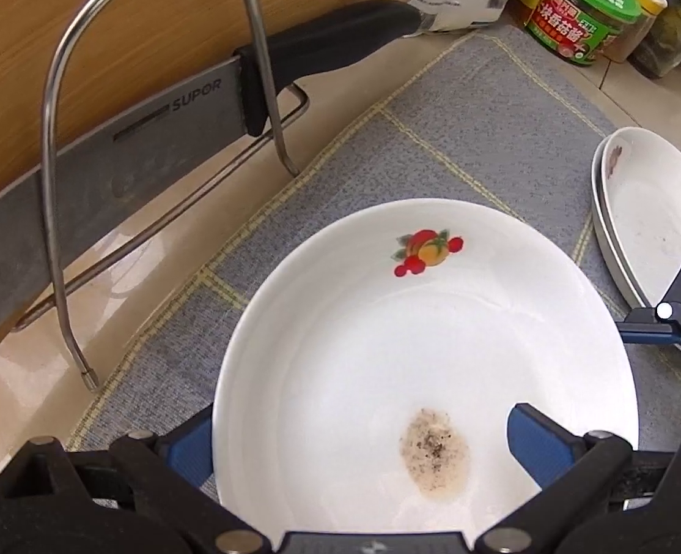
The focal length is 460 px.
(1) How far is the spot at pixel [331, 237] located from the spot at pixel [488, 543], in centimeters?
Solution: About 11.1 centimeters.
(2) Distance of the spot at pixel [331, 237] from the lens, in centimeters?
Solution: About 15.2 centimeters.
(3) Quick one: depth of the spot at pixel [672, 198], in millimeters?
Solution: About 310 millimeters.
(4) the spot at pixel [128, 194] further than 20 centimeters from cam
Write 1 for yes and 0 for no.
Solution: 0
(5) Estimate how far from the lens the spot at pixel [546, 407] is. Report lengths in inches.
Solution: About 6.9 inches.
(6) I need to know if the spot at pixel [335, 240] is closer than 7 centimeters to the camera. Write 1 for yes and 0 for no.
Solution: 0
